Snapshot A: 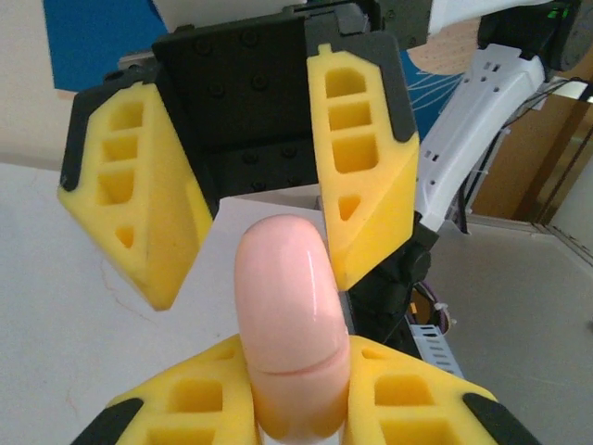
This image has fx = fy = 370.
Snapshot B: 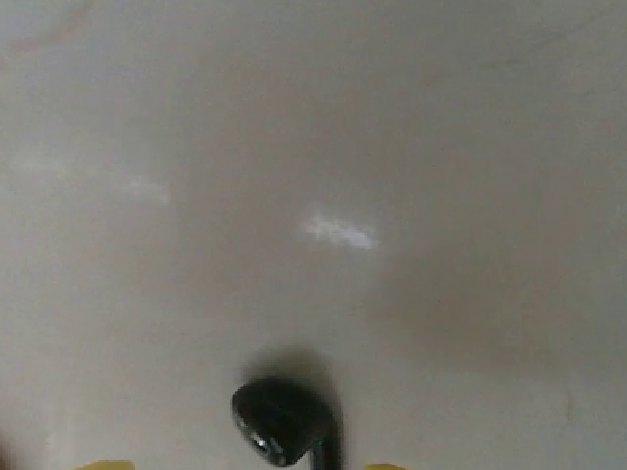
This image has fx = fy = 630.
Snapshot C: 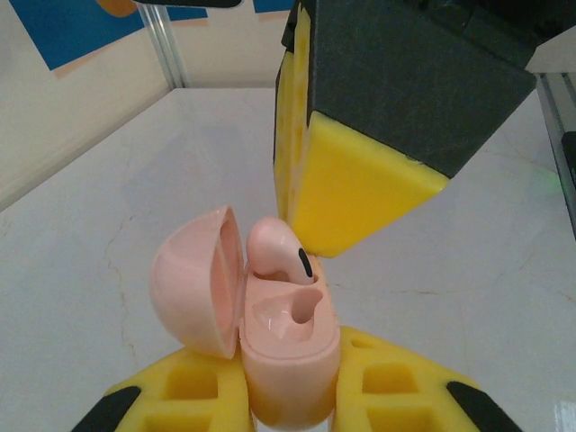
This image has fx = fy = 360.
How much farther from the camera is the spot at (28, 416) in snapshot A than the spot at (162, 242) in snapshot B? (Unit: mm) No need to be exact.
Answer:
190 mm
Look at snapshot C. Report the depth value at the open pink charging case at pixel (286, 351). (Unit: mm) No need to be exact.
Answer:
66 mm
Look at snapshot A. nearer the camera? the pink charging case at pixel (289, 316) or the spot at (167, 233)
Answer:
The pink charging case at pixel (289, 316)
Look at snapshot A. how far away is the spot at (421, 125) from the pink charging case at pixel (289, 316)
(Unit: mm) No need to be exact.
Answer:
681 mm
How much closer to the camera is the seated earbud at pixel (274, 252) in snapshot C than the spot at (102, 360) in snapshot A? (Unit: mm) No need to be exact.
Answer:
261 mm
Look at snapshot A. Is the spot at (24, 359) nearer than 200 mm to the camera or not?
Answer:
No
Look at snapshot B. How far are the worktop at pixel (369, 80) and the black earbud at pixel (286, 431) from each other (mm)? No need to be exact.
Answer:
60 mm
